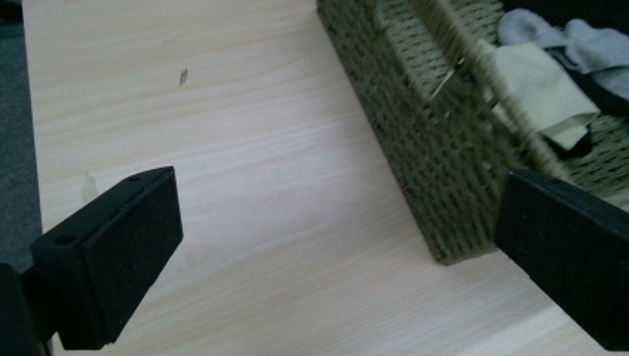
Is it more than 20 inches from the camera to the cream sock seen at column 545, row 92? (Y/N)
N
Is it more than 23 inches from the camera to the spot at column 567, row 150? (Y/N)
N
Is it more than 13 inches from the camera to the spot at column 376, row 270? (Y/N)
N
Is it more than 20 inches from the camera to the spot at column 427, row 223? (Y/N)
N
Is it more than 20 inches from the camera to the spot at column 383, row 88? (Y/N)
N
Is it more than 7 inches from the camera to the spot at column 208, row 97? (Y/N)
Y
